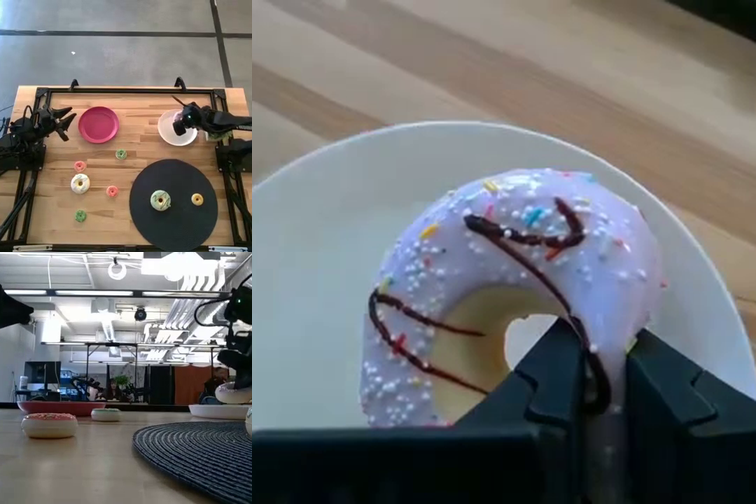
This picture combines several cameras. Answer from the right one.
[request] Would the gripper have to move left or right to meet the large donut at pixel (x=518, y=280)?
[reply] Left
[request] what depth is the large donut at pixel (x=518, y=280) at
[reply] 9.5cm
